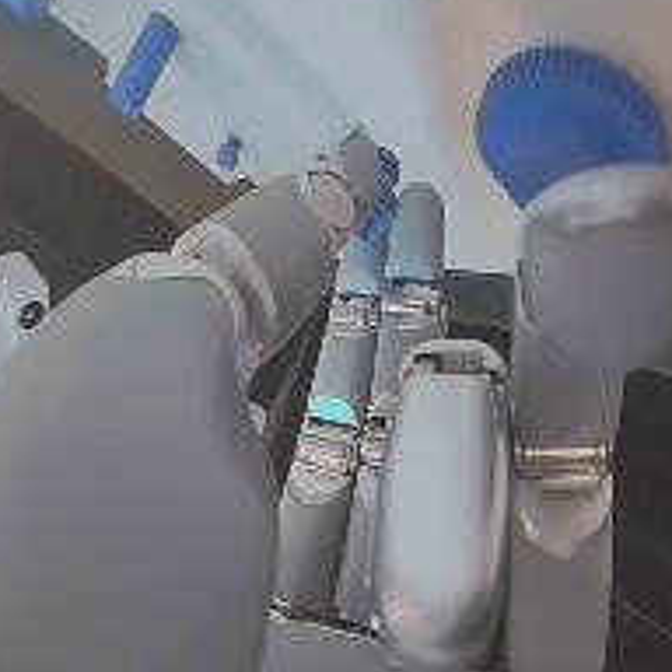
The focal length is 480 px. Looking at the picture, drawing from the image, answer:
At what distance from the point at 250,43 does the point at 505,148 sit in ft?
0.371

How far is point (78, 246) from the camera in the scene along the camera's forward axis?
1113 millimetres

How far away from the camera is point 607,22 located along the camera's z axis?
10.4 cm

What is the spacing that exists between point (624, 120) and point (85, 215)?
1.259m

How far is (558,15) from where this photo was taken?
0.364 feet

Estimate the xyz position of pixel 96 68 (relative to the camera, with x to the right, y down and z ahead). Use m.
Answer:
(-0.186, -0.175, 0.322)

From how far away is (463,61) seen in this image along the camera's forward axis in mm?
145

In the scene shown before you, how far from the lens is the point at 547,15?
0.113 m

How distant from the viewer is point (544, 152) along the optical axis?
0.433 feet

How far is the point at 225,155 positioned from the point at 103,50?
0.113 meters

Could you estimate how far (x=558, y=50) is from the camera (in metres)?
0.119

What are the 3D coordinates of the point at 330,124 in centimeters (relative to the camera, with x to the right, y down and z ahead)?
(-0.1, -8.0, 21.5)

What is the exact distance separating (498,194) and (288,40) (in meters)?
0.101

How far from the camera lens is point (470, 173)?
0.635 feet

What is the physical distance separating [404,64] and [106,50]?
21.4 cm

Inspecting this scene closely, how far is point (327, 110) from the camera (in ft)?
0.680

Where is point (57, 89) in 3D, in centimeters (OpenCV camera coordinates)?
(-28.8, -21.6, 41.8)

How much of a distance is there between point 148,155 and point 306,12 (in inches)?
14.86
